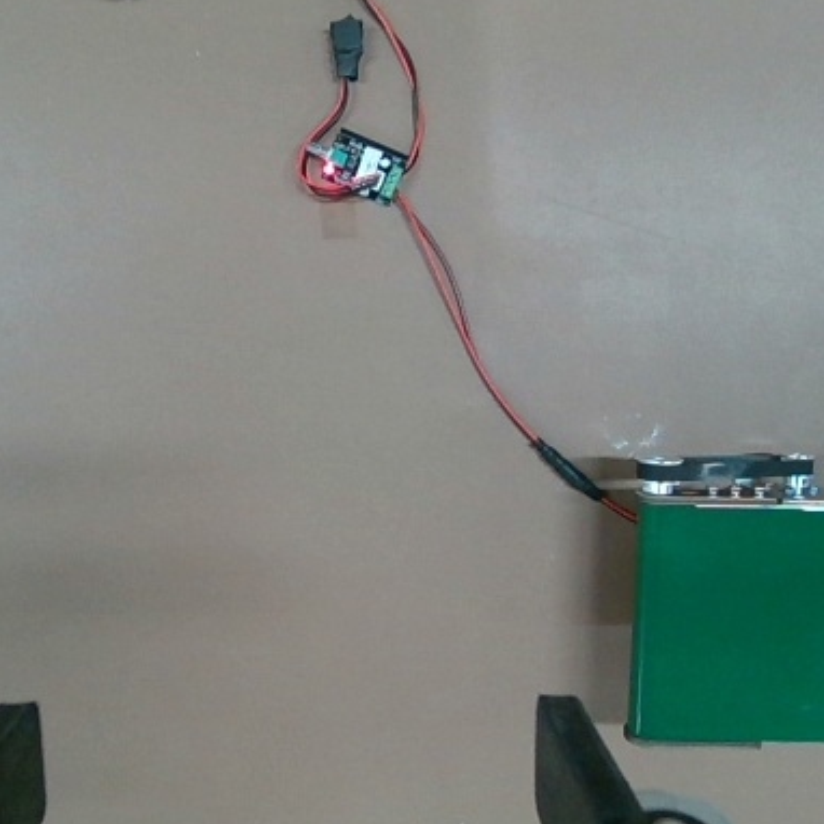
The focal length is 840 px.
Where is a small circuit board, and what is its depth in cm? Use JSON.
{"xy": [367, 165], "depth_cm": 54.3}
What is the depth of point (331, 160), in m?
0.544
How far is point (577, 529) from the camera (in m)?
0.577
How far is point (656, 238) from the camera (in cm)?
55.8
